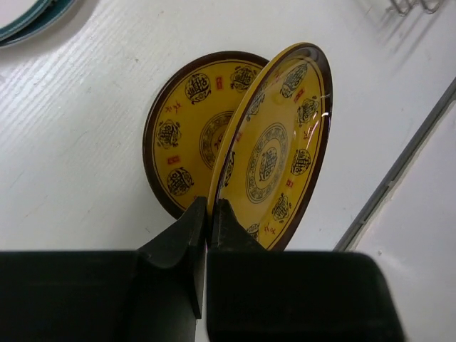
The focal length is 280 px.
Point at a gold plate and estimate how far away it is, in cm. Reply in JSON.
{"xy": [190, 113], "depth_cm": 22.3}
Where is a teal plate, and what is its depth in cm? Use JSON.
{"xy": [53, 12], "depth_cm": 16.7}
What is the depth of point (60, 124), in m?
0.201
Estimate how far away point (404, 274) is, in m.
0.392
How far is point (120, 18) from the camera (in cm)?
20.0
